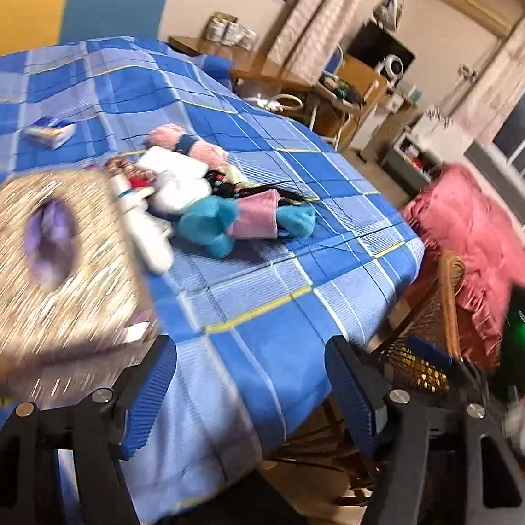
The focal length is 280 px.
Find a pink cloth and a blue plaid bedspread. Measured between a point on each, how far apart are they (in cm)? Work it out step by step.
Pink cloth: pixel (257, 211), depth ≈ 30.1 cm
Blue plaid bedspread: pixel (249, 321), depth ≈ 30.5 cm
Offset in the image plane ≈ 11.9 cm
Depth offset = 30.5 − 30.1 = 0.4 cm
Distance = √(offset in the image plane² + depth offset²) = √(11.9² + 0.4²) = 11.9 cm
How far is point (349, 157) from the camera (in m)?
2.203
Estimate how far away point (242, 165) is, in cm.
49.4
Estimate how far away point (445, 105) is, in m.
1.948
